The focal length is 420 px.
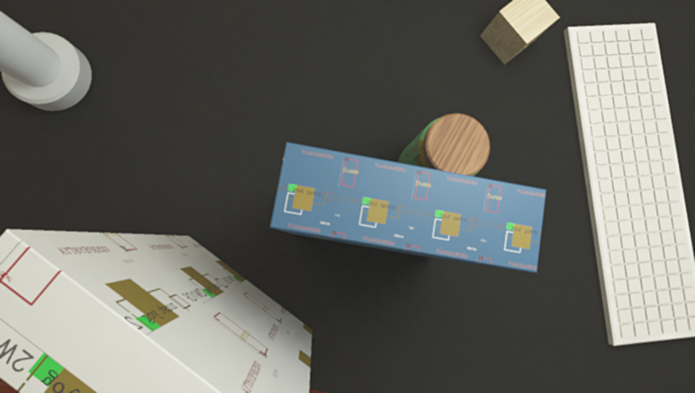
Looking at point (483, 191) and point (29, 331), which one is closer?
point (29, 331)

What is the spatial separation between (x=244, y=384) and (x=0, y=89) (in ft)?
1.75

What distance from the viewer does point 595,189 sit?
0.56 meters

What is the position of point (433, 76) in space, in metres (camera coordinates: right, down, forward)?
(0.119, -0.165, 0.575)

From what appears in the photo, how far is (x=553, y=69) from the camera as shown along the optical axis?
0.59 meters

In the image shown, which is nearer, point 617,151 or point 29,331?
point 29,331

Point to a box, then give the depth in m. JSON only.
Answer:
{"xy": [408, 209], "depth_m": 0.282}

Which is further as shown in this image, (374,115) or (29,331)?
(374,115)

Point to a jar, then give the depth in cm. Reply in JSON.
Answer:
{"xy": [450, 146], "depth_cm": 42.1}

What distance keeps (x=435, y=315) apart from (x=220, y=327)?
31.8 cm

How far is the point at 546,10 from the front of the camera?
0.53 m

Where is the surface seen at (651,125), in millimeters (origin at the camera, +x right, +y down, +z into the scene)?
(417, -97, 573)

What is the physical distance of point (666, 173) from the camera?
0.57 meters

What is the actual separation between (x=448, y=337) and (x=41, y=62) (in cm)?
58.3

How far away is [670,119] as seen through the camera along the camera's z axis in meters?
0.59

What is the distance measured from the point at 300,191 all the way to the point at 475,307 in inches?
14.37

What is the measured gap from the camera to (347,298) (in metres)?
0.54

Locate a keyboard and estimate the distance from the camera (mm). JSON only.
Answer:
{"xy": [633, 182], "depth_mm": 563}

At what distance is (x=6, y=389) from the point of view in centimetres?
114.7

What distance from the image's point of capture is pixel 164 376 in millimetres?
215

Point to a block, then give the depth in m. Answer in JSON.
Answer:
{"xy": [518, 27], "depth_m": 0.524}
